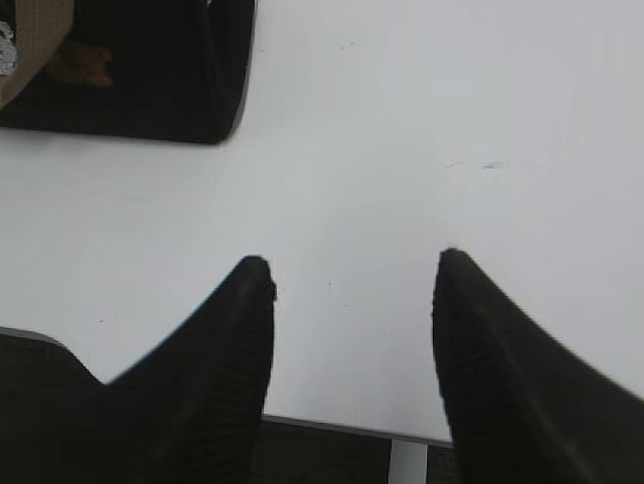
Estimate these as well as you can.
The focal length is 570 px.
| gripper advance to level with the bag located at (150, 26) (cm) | 21.5 |
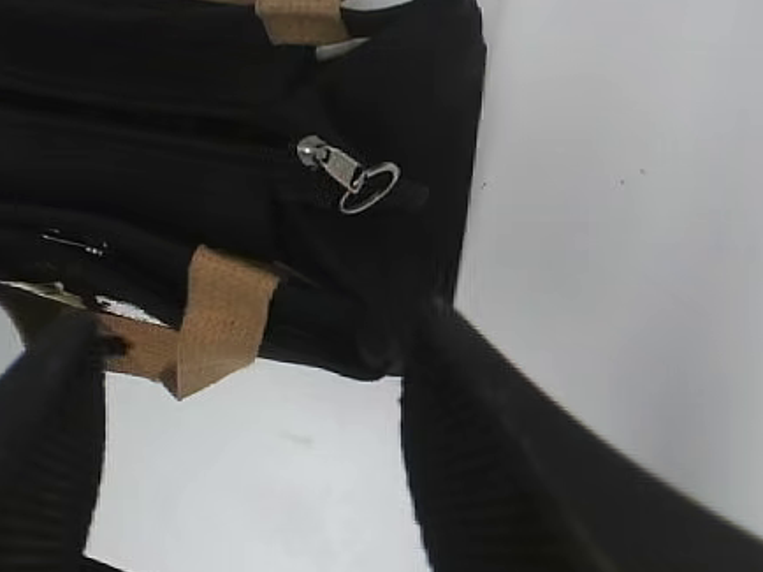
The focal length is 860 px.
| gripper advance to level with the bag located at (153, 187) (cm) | 13.6 |
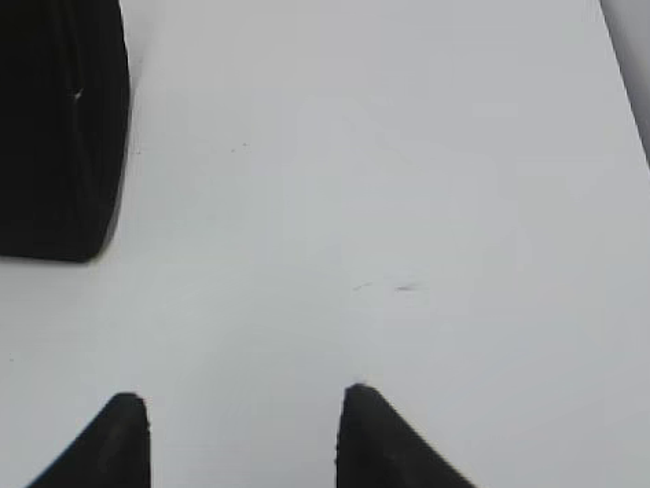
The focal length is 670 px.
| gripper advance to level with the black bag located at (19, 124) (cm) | 21.6 |
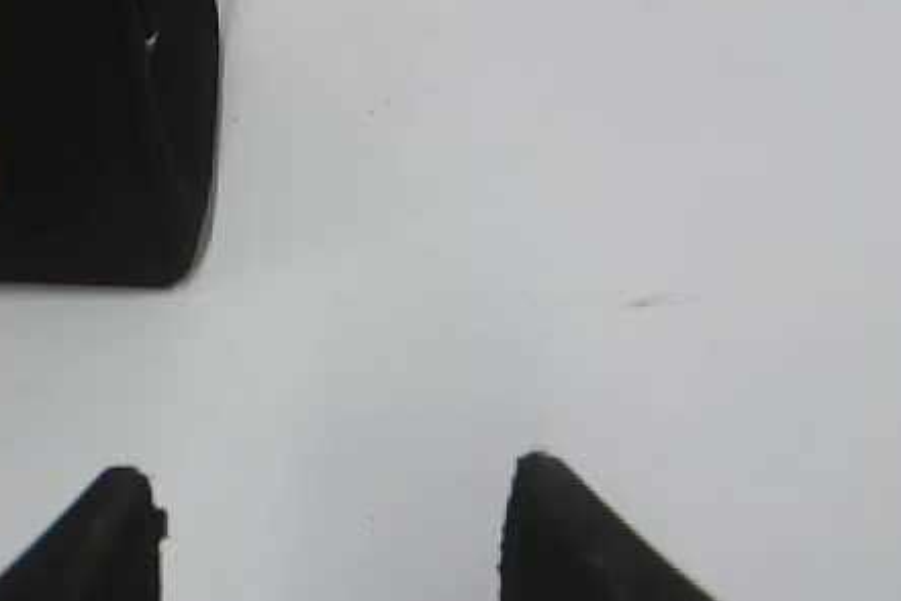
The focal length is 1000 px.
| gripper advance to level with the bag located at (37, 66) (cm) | 21.6 |
